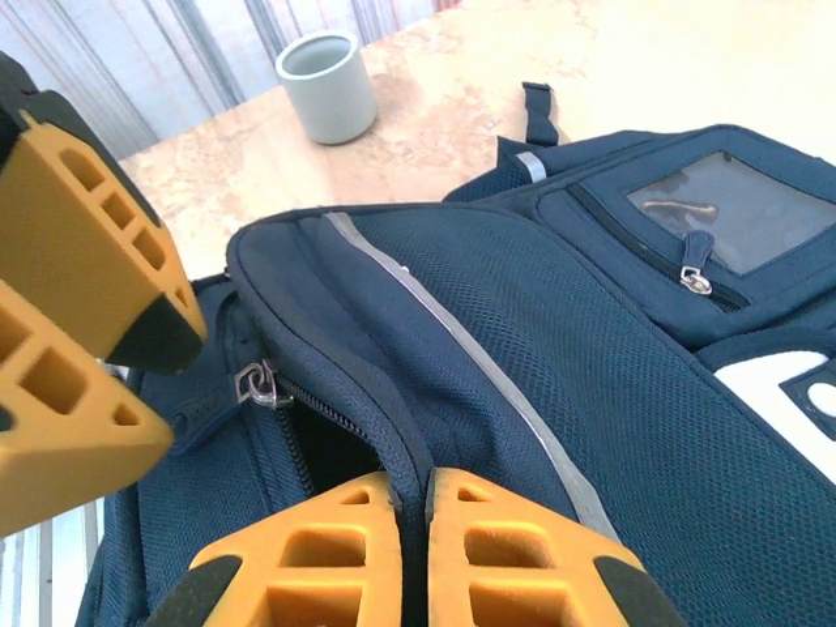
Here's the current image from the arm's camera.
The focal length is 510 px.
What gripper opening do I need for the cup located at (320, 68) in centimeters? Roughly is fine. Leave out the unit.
7

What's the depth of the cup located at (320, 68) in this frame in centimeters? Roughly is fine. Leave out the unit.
47

